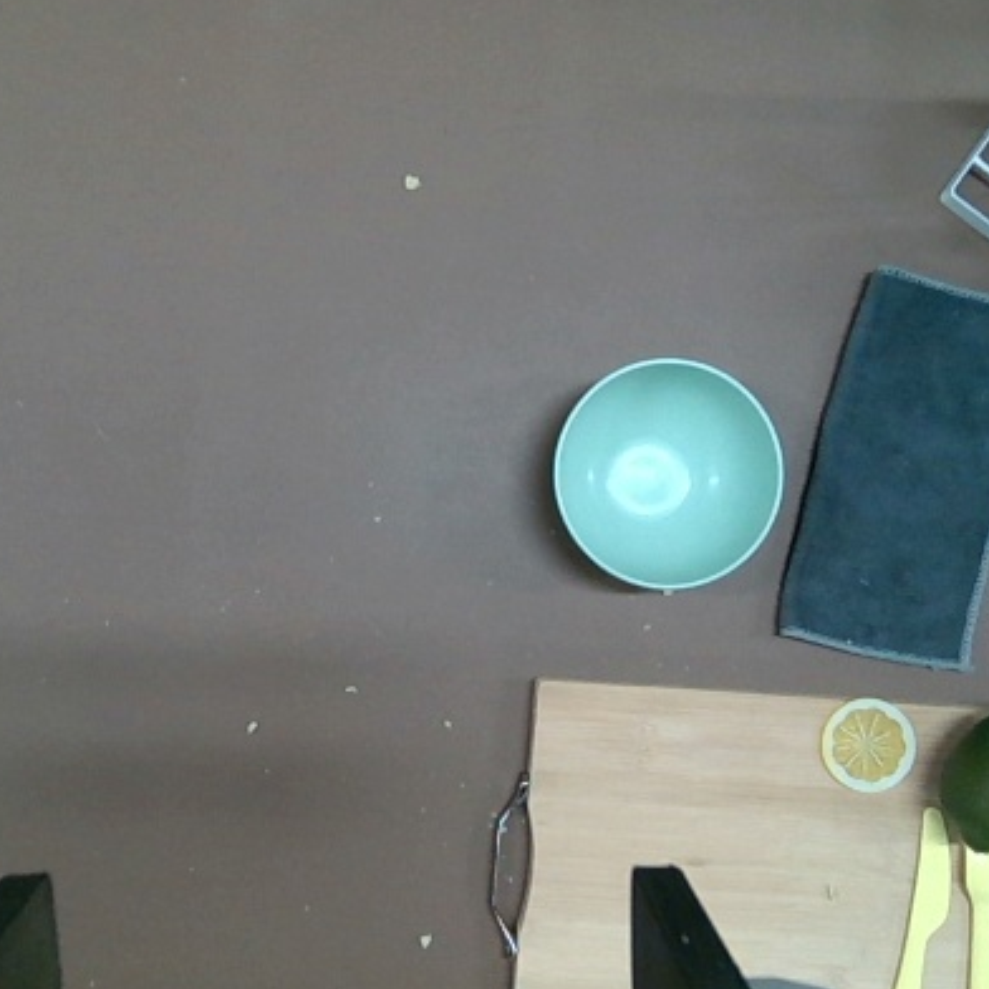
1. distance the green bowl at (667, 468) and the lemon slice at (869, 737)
They're about 8.3 in apart.
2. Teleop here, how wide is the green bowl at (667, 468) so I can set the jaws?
About 5.2 in, judging by the image.
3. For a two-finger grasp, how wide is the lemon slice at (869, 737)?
Just about 2.4 in.
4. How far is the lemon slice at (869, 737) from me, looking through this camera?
Approximately 23.7 in.
